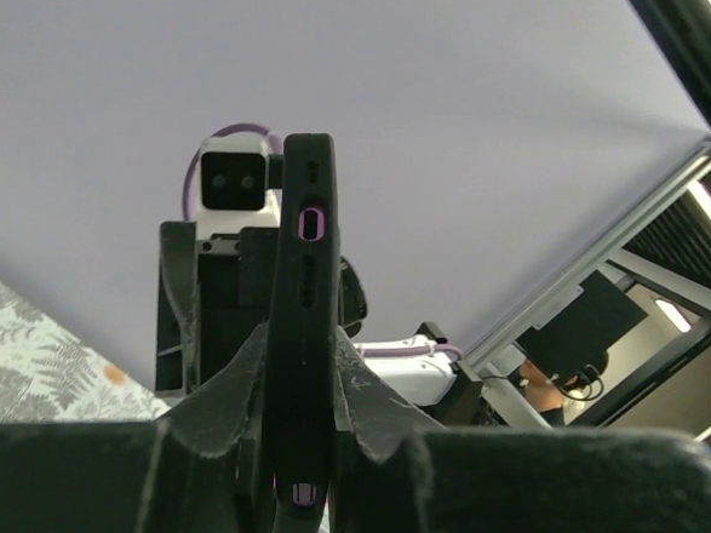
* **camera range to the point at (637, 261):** 198.4 in
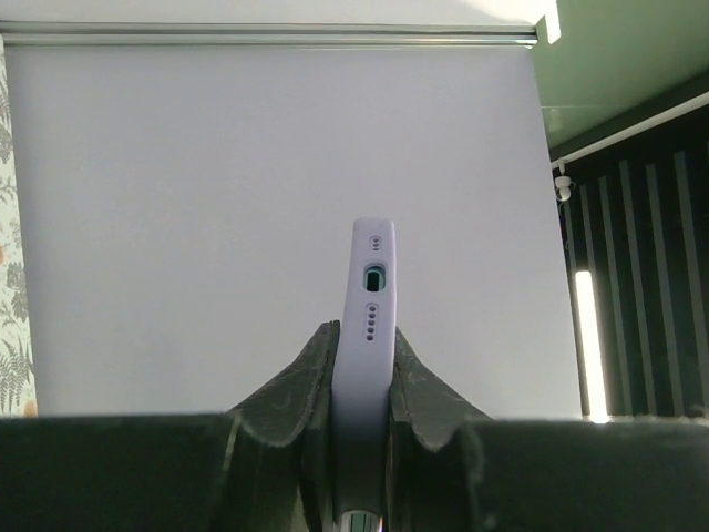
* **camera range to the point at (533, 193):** 36.3 in
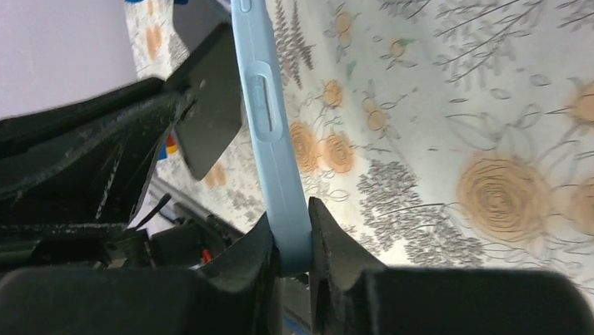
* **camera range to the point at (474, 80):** 6.1 in
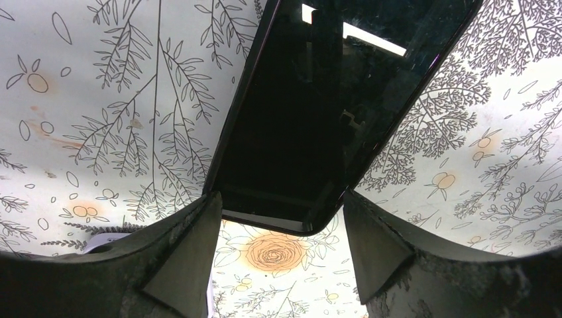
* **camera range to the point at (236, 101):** 4.9 in
